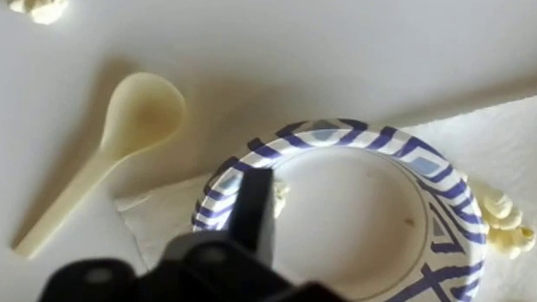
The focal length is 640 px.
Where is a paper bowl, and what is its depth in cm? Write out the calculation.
Position in the image: (382, 231)
Endpoints: (242, 155), (481, 270)
Size in the image = sqrt((481 - 242)^2 + (270 - 155)^2) = 265 px
Real size: about 13.2 cm
Distance = focal length * real size / size in the image = 640 * 13.2 / 265 = 31.9 cm
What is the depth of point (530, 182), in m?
0.34
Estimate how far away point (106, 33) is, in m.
0.31
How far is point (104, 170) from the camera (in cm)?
33.0
